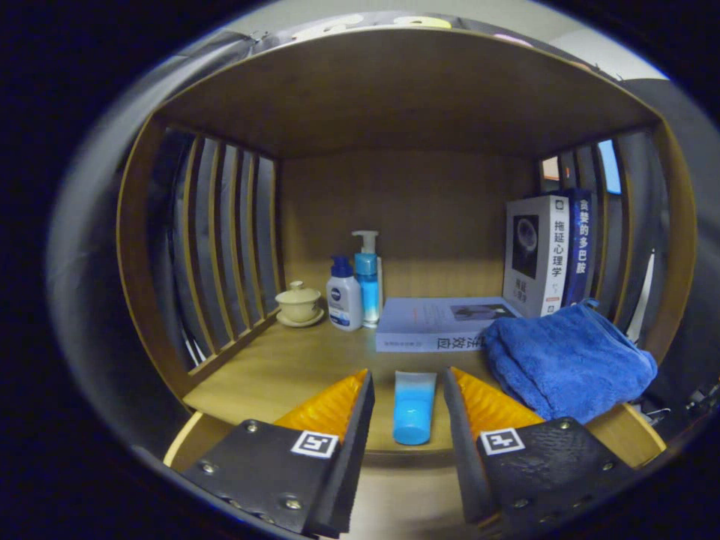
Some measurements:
### Camera distance of pixel column 499, row 367? I need it in millimeters.
201 millimeters

### What's the as-the-crow-flies distance from pixel column 409, row 212 to pixel column 399, row 151? I need it in millimeters.
146 millimeters

### Find the fluffy blue towel and give the pixel.
column 571, row 364

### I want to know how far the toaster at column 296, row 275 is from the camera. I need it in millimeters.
not in the image

### is there a smooth plastic blue tube here
yep

### When you look at this photo, can you tell me which of the two, the matt wooden countertop at column 279, row 367 or pixel column 520, row 310, is positioned farther away from the camera that took it?
pixel column 520, row 310

